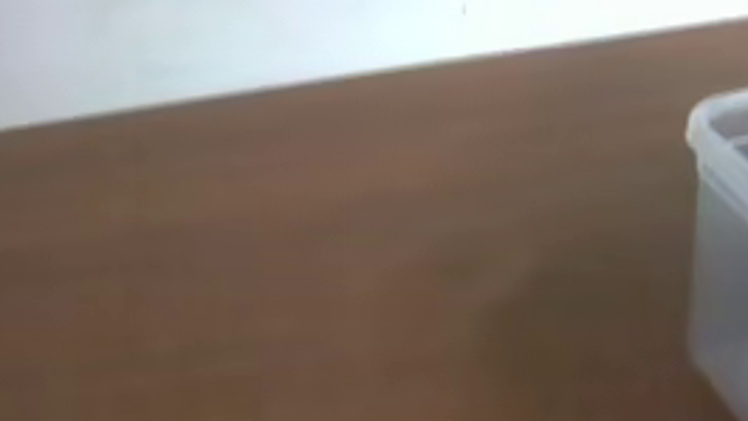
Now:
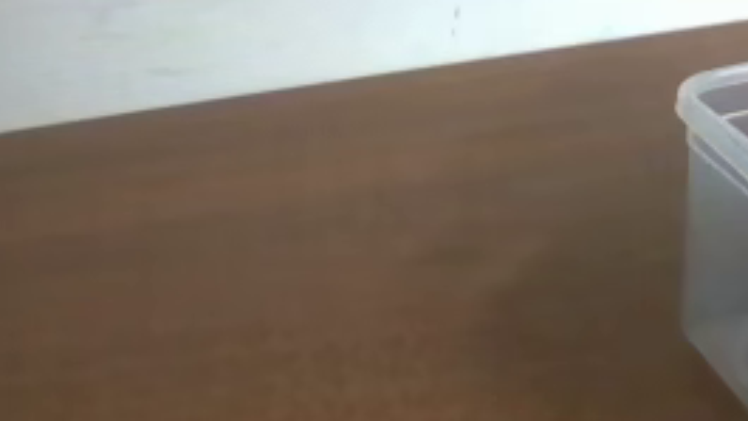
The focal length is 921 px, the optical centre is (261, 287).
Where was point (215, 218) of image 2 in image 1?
[216, 225]
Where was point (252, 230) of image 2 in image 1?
[253, 237]
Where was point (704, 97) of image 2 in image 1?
[715, 123]
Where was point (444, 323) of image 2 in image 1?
[447, 339]
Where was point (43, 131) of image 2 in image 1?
[42, 129]
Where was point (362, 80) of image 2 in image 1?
[364, 77]
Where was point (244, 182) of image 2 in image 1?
[244, 185]
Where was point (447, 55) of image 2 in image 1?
[450, 51]
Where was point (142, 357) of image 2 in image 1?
[143, 372]
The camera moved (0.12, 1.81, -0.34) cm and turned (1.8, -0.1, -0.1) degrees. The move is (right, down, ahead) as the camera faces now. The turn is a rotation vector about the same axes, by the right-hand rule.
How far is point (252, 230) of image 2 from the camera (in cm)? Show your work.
Same point in image 1: (253, 237)
Lens distortion: small
Without the rotation = (253, 237) rotated by (-1.8, 0.1, 0.1) degrees = (255, 266)
Disparity in y = 266 - 230 = 36 px
Pixels from centre = 266 - 287 = -21 px
Depth = (focal length * move down - pixels from centre * move ahead) / disparity = (921 * 1.81 - (-21) * (-0.34)) / 36 = (1667.01 - 7.14) / 36 = 1659.87 / 36 = 46.1 cm
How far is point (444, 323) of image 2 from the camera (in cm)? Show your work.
Same point in image 1: (447, 339)
Lens distortion: small
Without the rotation = (447, 339) rotated by (-1.8, 0.1, 0.1) degrees = (449, 368)
Disparity in y = 368 - 323 = 45 px
Pixels from centre = 368 - 287 = 81 px
Depth = (focal length * move down - pixels from centre * move ahead) / disparity = (921 * 1.81 - 81 * (-0.34)) / 45 = (1667.01 - (-27.54)) / 45 = 1694.55 / 45 = 37.7 cm
